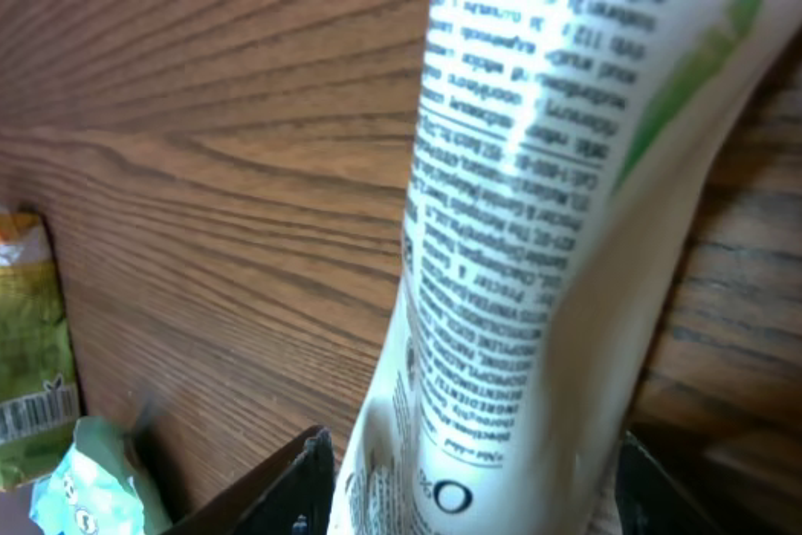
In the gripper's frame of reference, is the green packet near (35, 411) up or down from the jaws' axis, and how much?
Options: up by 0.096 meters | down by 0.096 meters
down by 0.096 meters

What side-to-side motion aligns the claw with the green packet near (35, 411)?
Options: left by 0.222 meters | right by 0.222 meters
left by 0.222 meters

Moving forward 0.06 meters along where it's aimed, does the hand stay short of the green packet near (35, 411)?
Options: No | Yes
Yes

